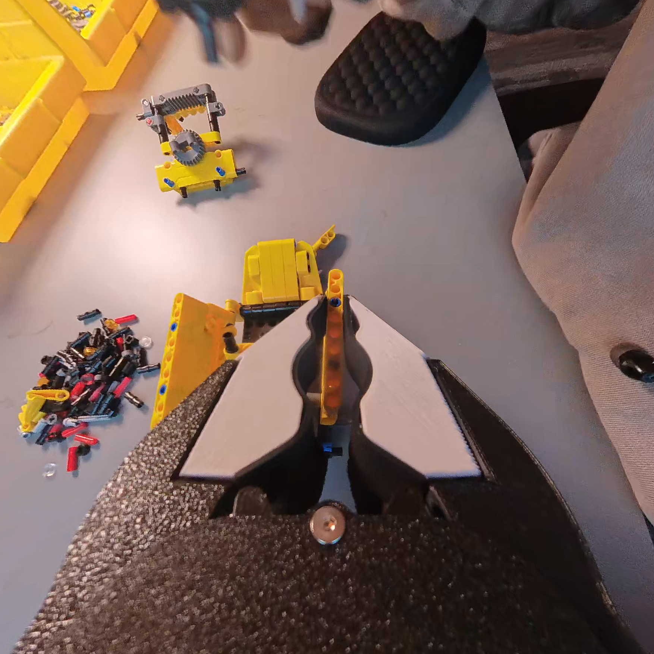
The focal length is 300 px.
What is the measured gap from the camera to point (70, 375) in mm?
229

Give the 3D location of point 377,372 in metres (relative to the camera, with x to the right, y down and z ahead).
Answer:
(0.016, 0.014, 0.091)

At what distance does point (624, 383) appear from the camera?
0.141m

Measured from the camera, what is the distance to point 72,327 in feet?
0.847

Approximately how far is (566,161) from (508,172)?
3.24 inches

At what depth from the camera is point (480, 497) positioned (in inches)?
2.30

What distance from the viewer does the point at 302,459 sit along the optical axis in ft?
0.231

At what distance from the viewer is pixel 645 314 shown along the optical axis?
13.1 cm

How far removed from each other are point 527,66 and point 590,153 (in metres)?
1.654

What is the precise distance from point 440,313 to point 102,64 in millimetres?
451

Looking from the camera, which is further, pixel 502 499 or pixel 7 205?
pixel 7 205

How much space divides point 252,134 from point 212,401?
0.319 metres

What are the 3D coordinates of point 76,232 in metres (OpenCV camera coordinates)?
(-0.239, -0.090, 0.300)

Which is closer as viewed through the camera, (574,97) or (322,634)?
(322,634)

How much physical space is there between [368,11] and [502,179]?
30.0 cm

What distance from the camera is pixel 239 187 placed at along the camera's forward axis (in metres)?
0.289

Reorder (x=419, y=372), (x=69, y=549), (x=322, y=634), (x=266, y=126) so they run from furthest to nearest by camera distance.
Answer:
(x=266, y=126) > (x=69, y=549) > (x=419, y=372) > (x=322, y=634)

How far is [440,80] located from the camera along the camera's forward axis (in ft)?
0.894

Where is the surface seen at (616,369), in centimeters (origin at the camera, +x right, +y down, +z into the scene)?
(14.5, 2.1, 14.4)

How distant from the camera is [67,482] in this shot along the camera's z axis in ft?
0.687

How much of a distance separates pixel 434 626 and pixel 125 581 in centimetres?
4.6

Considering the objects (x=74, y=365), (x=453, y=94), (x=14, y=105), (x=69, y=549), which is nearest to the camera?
(x=69, y=549)
